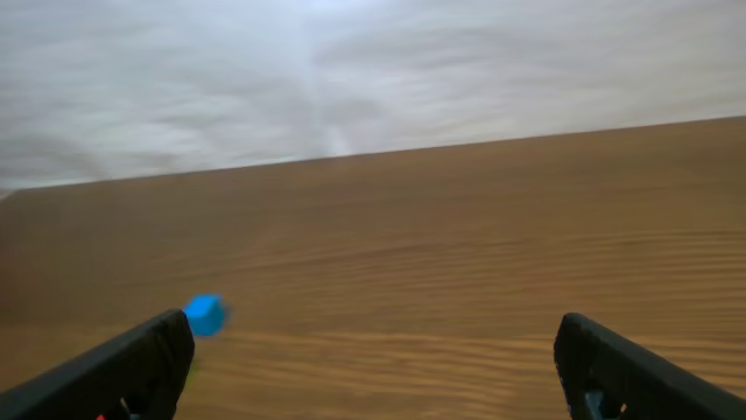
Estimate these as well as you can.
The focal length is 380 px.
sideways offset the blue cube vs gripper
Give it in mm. left: 155 millimetres
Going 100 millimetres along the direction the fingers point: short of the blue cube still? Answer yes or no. yes
